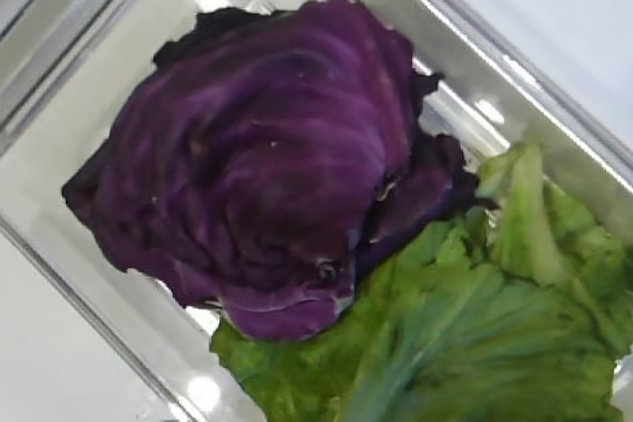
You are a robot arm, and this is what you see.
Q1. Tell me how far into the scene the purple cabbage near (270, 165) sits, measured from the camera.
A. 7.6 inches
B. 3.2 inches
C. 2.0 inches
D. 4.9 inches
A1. A.

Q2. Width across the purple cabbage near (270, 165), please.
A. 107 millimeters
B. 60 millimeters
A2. A.

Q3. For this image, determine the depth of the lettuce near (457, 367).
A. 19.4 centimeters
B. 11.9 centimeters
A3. A.

